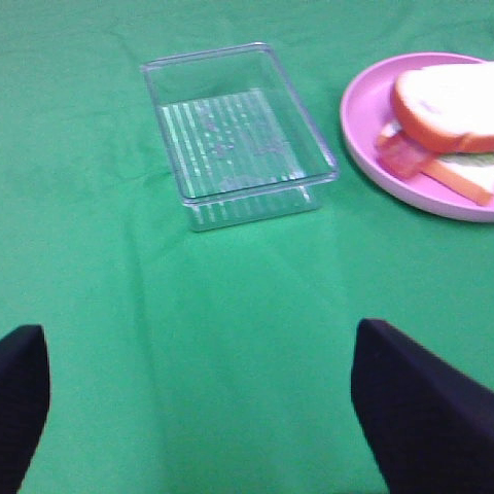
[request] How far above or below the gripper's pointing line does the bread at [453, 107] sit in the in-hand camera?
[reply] 0.9 cm up
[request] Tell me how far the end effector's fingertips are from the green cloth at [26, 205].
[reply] Approximately 37.5 cm
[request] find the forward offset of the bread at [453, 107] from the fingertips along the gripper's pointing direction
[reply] Approximately 34.7 cm
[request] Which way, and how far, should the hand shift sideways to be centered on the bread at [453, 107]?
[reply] 22.6 cm right
